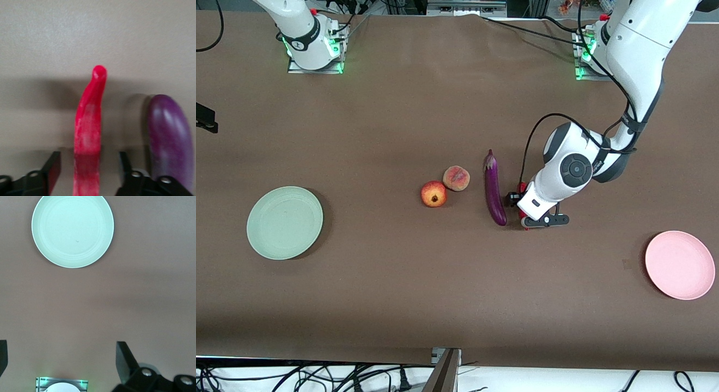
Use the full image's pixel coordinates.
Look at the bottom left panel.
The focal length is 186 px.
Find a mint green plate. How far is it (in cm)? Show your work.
Position in the image: (73, 225)
Endpoints: (31, 225), (113, 225)
Size in the image = 113 - 31 = 82 px
Real size ≈ 22.8 cm
Distance = focal length · real size / size in the image = 186 · 22.8 / 82 = 51.7 cm
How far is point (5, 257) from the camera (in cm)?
55.5
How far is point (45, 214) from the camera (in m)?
0.512
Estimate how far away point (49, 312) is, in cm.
60.3
